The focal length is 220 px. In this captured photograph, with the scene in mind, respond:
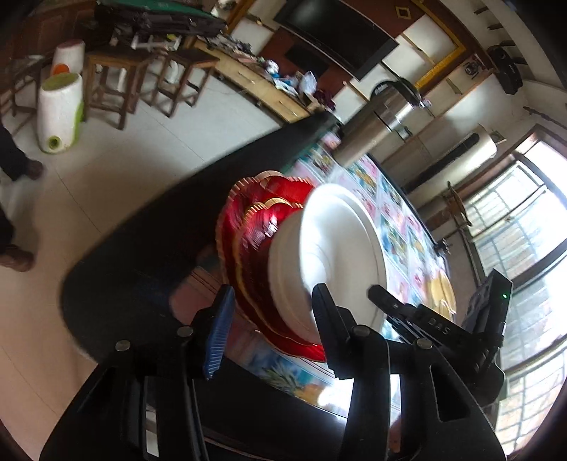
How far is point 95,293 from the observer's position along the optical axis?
0.12 metres

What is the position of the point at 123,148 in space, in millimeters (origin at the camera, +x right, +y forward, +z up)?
(-842, 961, 475)

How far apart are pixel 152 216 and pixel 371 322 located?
0.773 ft

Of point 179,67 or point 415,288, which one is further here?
point 179,67

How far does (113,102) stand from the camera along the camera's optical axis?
39.93 inches

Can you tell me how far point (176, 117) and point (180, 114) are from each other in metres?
0.06

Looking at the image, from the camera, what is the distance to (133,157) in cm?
97.8

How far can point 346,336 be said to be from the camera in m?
0.08

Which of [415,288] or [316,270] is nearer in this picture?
[316,270]

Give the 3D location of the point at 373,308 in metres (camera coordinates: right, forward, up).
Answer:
(0.105, 0.199, -0.079)

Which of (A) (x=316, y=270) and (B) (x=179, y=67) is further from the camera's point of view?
(B) (x=179, y=67)

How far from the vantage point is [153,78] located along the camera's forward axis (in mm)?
1376

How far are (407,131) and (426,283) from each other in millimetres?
2073

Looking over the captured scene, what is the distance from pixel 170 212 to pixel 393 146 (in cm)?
252.3

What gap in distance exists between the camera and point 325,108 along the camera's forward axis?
6.588 feet

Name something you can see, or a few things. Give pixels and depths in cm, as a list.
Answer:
- white bowl (340,248): 22.6 cm
- red plates (248,245): 19.6 cm

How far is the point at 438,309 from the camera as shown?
426mm

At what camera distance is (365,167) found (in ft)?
2.00
